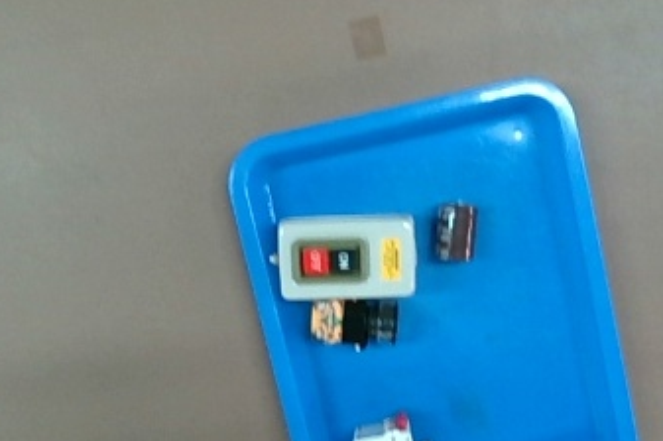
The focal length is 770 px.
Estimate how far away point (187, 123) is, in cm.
59.1
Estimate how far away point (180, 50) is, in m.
0.585
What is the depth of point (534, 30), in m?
0.588
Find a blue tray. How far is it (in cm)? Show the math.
Location: (504, 367)
Opposite edges: (270, 354), (606, 278)
Size in the image = √((606 - 270)² + (354 - 278)²) = 344 px
Physical size ≈ 26.3 cm
Distance from the camera = focal length · physical size / size in the image = 770 · 26.3 / 344 = 58.9 cm
